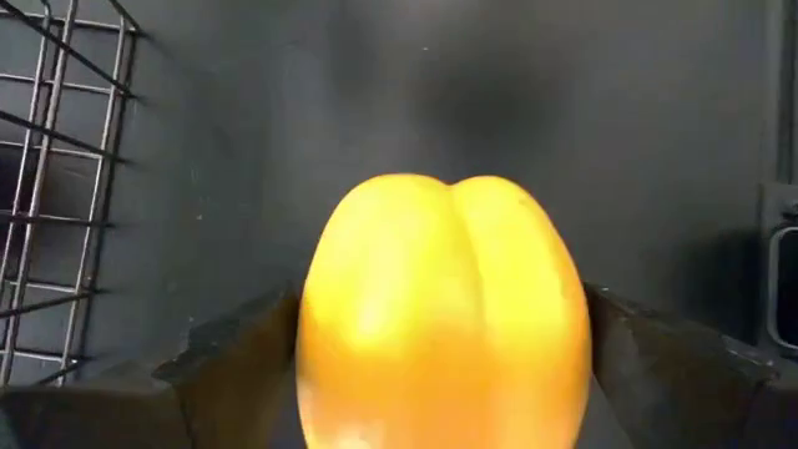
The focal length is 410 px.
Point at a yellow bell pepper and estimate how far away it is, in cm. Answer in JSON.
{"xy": [444, 337], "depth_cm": 8.1}
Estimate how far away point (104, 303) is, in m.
0.153
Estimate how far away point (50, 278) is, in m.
0.152
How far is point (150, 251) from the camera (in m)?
0.154
